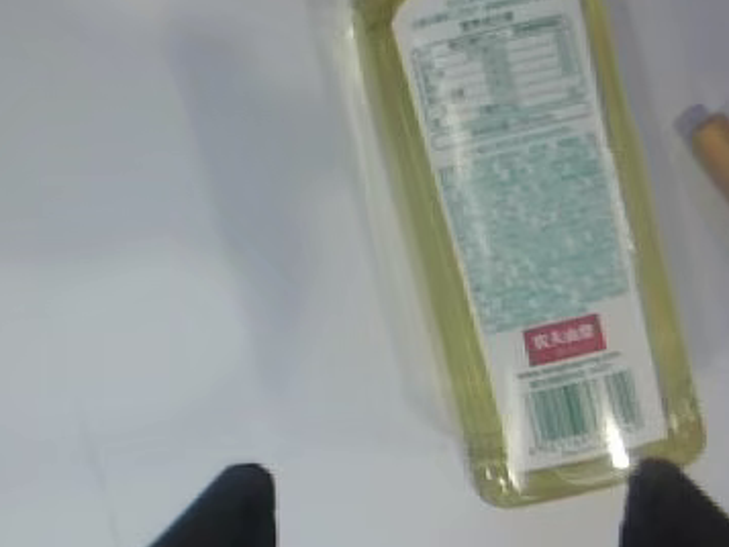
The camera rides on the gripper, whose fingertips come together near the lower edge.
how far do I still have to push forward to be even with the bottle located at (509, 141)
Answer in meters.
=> Looks like 0.124 meters.
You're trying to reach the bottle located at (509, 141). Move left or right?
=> Pretty sure it's right.
